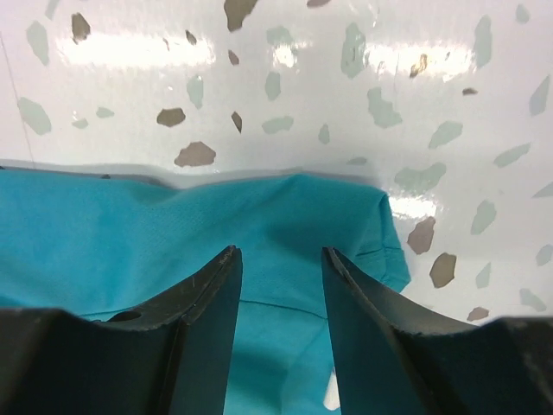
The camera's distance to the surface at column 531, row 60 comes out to 5.2in.
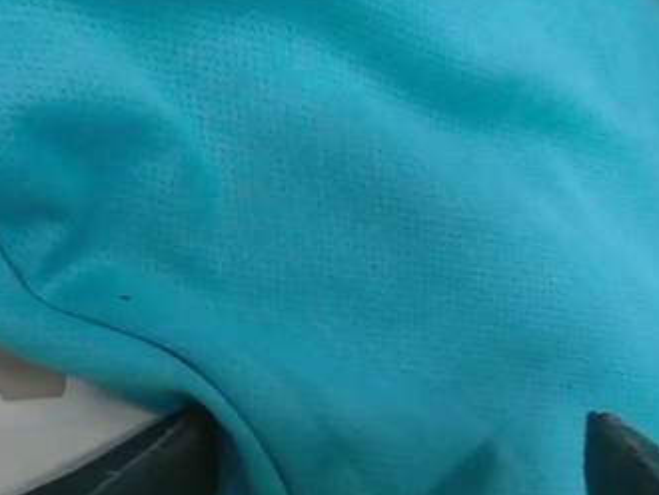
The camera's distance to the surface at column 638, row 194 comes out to 7.5in.
